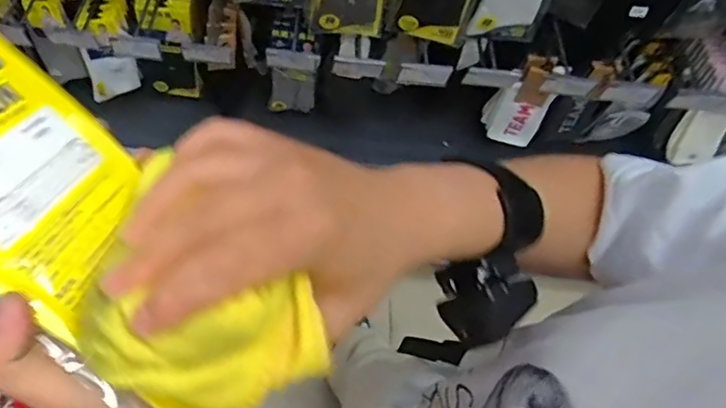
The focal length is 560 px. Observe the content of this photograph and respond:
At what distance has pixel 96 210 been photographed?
0.243 metres

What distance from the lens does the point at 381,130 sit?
123.5cm

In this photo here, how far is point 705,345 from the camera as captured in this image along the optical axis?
253 millimetres

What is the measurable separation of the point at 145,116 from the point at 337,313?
1004 mm

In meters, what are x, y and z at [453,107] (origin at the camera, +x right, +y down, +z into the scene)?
(0.181, -0.202, 1.182)

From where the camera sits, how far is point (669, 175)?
0.333 meters

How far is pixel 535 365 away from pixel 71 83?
3.477 ft

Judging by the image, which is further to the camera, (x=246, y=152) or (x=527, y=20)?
(x=527, y=20)

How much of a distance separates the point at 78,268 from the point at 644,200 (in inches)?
11.75

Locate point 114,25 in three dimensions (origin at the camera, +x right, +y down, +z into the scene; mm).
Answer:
(-432, -311, 903)

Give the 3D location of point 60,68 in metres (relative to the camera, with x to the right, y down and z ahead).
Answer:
(-0.616, -0.274, 1.049)

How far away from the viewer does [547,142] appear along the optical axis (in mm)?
1211

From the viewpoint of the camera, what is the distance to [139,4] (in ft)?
3.084

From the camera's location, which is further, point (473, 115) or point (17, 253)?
point (473, 115)

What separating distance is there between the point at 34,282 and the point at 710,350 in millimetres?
268

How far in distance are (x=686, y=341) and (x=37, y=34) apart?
43.41 inches

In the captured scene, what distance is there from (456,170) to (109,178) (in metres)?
0.181

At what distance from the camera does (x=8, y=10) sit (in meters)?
0.901

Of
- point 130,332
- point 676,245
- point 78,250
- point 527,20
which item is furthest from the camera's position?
point 527,20

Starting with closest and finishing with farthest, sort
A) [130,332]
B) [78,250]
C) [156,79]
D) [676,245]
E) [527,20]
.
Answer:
1. [130,332]
2. [78,250]
3. [676,245]
4. [527,20]
5. [156,79]

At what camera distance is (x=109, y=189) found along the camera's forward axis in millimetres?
252

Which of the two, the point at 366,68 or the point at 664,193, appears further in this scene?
the point at 366,68

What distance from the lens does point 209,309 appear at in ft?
0.624
